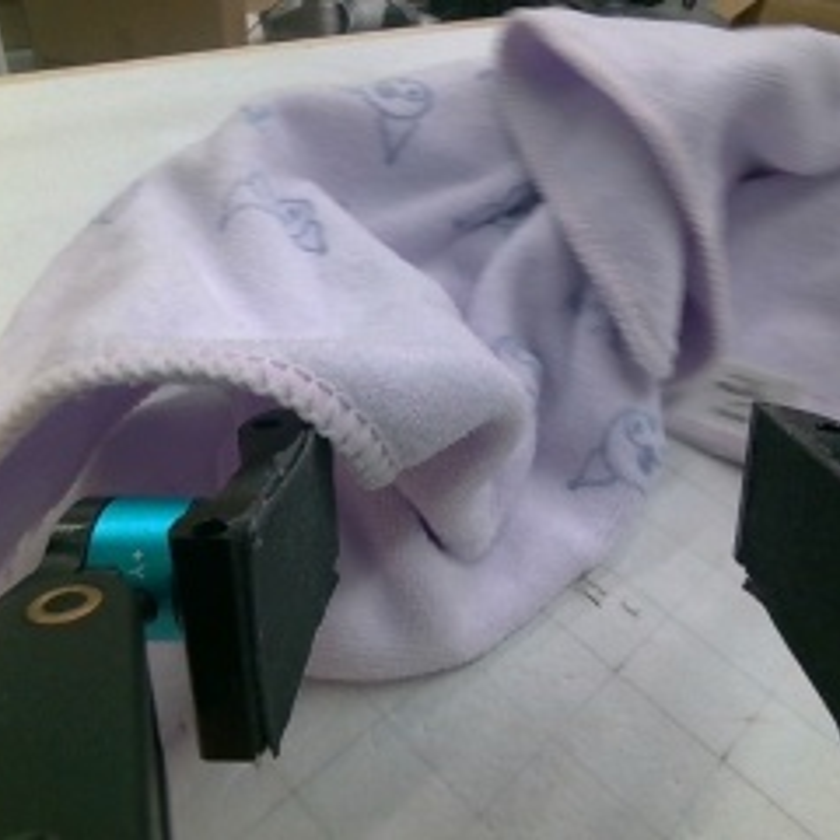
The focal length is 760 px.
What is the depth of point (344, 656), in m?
0.14
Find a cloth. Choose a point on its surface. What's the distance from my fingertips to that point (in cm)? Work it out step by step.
Where the fingertips would meet: pixel (530, 470), depth ≈ 11.4 cm
Cloth: pixel (456, 253), depth ≈ 18.2 cm
Forward = object depth − fingertip depth = 18.2 − 11.4 = 6.8 cm
Right of the fingertips ≈ -1.2 cm
Down from the fingertips ≈ -4.7 cm
Straight-line distance = √(forward² + right² + down²) = √(6.8² + (-1.2)² + (-4.7)²) = 8.4 cm
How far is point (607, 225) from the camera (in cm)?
17.5
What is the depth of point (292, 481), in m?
0.08
